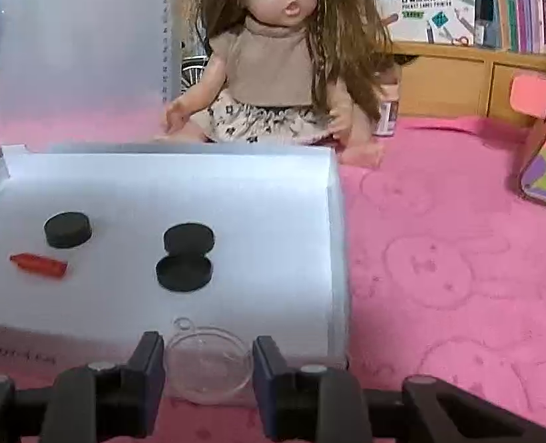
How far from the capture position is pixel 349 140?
17.37 inches

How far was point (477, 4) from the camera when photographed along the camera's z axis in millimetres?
484

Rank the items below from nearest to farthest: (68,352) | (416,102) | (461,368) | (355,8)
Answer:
(68,352) < (461,368) < (355,8) < (416,102)

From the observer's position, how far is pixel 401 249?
1.076ft

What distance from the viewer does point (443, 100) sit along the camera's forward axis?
52.4 cm

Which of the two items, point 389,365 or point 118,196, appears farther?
point 118,196

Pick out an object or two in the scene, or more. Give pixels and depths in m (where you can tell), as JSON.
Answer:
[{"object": "doll", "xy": [279, 56], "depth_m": 0.444}, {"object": "open translucent file box", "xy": [279, 189], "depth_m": 0.387}, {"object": "clear round plastic case", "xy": [210, 366]}]

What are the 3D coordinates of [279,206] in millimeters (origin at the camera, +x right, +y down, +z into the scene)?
(5, -11, 366)

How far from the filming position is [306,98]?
0.456m

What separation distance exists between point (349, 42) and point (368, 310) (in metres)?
0.269

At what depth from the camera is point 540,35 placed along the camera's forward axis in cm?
50.6

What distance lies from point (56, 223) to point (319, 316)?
193mm

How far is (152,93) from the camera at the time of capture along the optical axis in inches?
18.48

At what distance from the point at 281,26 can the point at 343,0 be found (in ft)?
0.209

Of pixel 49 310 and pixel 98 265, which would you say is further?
pixel 98 265

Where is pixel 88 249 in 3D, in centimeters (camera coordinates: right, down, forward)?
(-12.3, 1.9, 31.5)

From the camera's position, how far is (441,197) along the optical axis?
39.1 centimetres

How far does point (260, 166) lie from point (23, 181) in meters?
0.211
